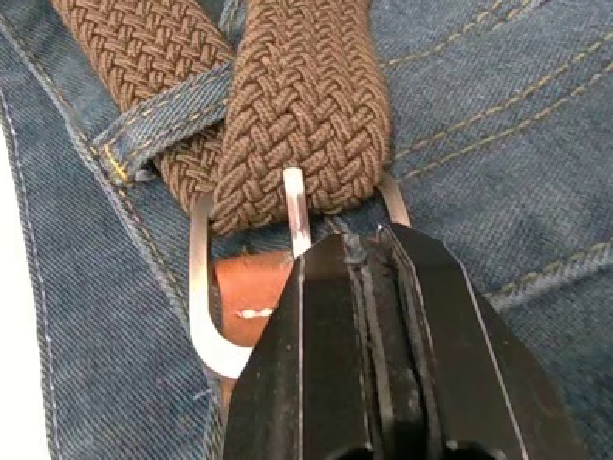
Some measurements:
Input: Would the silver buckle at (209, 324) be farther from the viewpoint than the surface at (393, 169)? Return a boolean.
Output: False
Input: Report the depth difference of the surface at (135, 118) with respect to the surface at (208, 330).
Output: The range offset of the surface at (135, 118) beyond the surface at (208, 330) is 36 millimetres.
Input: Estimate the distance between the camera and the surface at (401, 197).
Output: In this image, the depth of the surface at (401, 197) is roughly 116 millimetres.
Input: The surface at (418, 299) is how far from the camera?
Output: The surface at (418, 299) is at a depth of 70 millimetres.
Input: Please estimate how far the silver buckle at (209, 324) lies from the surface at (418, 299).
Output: The 3D distance between the silver buckle at (209, 324) and the surface at (418, 299) comes to 39 millimetres.
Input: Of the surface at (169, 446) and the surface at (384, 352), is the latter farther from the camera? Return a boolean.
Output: False
